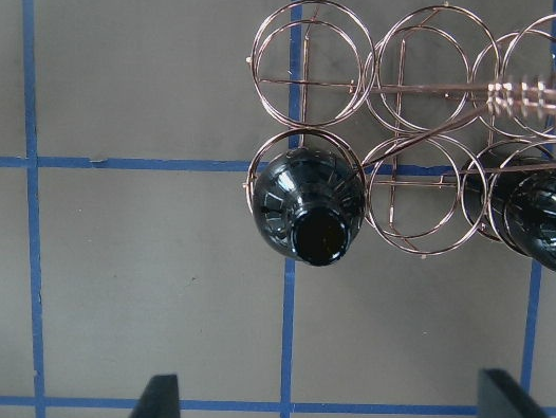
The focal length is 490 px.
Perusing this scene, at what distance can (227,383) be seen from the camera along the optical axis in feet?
1.607

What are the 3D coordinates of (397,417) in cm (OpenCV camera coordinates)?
(12.0, 20.8, 48.9)

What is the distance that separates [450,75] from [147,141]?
28.6 cm

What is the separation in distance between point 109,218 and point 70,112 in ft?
0.341

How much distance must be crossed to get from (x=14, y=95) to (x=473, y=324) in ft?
1.590

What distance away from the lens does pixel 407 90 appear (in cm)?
43.9

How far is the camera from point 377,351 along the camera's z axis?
18.90 inches

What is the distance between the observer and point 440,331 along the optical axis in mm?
475

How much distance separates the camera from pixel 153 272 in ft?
1.560

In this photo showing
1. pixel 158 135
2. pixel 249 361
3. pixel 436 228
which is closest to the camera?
pixel 436 228

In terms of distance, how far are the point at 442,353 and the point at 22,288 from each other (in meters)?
0.413

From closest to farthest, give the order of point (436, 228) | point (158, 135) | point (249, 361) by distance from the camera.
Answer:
point (436, 228) → point (158, 135) → point (249, 361)

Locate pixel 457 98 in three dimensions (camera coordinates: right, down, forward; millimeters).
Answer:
(164, -100, 439)

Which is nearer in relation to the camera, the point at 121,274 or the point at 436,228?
the point at 436,228

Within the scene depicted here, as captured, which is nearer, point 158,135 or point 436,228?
point 436,228

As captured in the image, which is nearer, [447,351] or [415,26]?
[415,26]

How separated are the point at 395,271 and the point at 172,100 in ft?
0.868

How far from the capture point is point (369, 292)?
0.472 m

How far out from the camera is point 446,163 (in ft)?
1.478

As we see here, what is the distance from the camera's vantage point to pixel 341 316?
1.562 ft

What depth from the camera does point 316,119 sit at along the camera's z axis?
44.9 centimetres

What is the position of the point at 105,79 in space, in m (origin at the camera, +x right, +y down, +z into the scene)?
(-0.158, -0.118, 0.450)

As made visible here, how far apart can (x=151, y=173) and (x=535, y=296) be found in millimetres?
387
